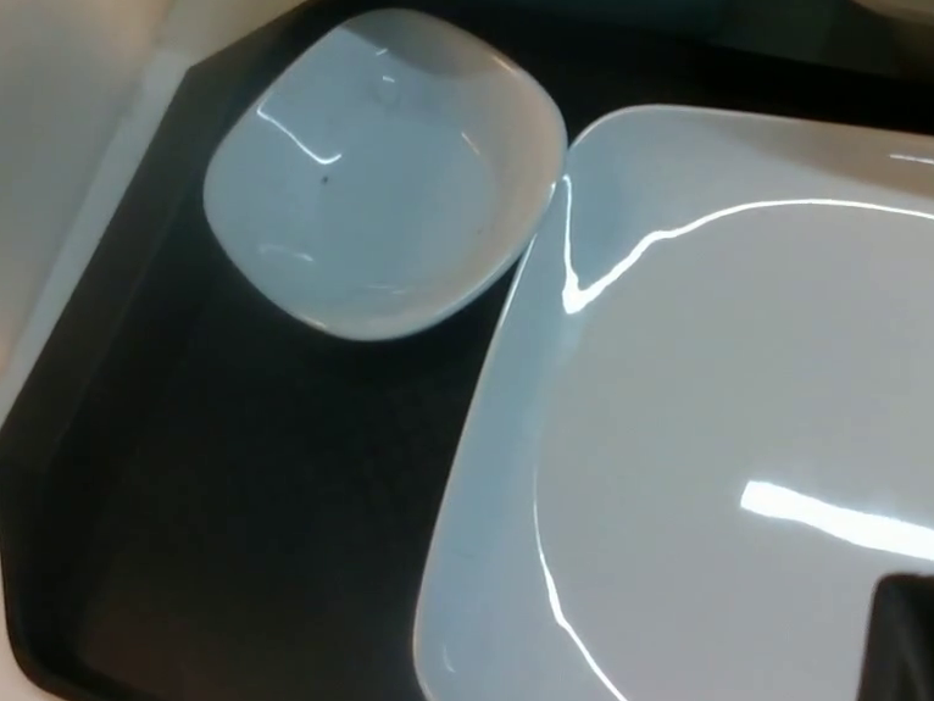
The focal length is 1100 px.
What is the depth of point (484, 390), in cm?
39.8
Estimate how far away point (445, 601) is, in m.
0.377
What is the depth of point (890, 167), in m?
0.393
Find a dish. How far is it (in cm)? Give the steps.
Location: (387, 167)
Opposite edges: (269, 297), (506, 60)
Apparent span = sqrt((506 - 269)**2 + (297 - 60)**2) = 335 px
True span ~ 12.7 cm
Depth = focal length * true span / apparent span = 1100 * 12.7 / 335 = 41.7 cm
